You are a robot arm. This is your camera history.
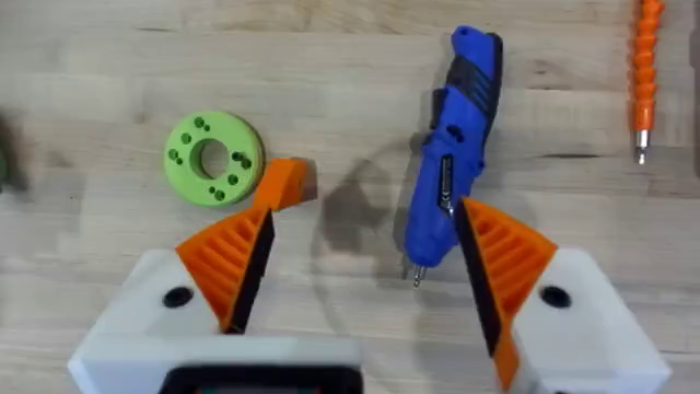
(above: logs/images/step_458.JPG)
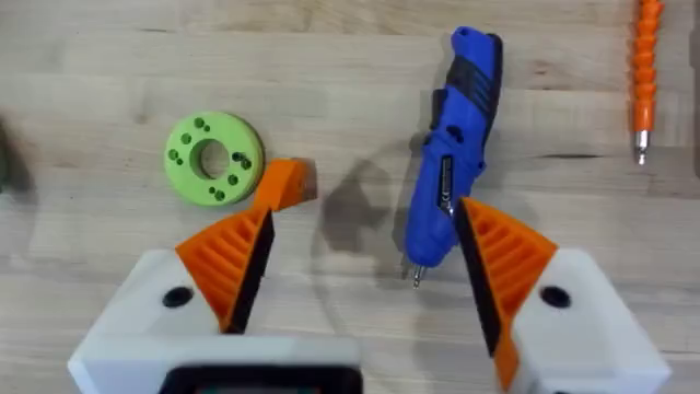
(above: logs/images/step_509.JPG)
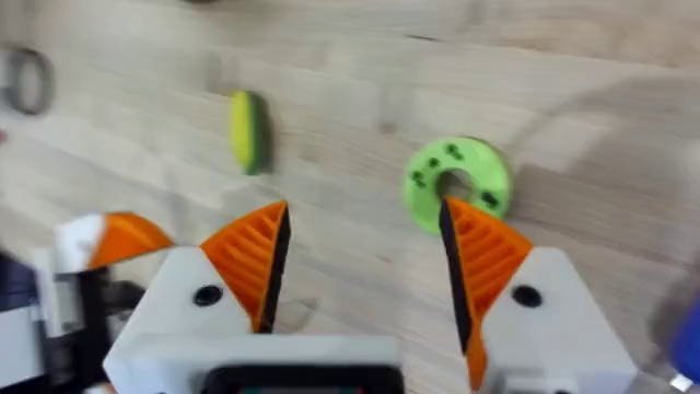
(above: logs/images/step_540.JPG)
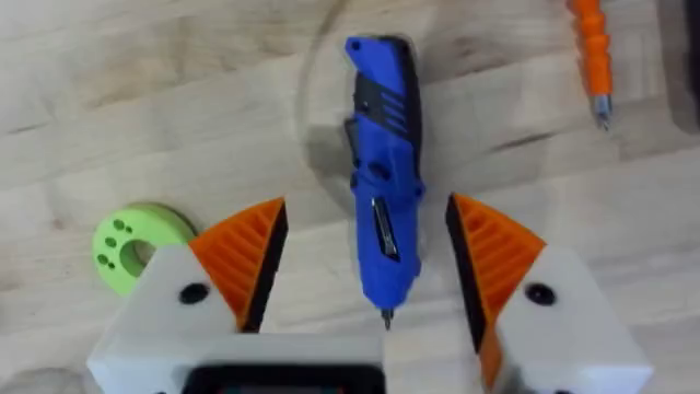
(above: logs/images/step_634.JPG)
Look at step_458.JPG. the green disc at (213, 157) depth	38.3 cm
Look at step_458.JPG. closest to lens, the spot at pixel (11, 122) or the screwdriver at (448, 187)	the screwdriver at (448, 187)
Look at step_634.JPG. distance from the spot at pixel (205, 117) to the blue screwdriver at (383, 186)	15.5 cm
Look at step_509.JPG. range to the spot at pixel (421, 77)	36.7 cm
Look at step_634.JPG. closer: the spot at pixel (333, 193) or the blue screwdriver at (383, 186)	the blue screwdriver at (383, 186)
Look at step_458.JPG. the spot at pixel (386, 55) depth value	36.8 cm
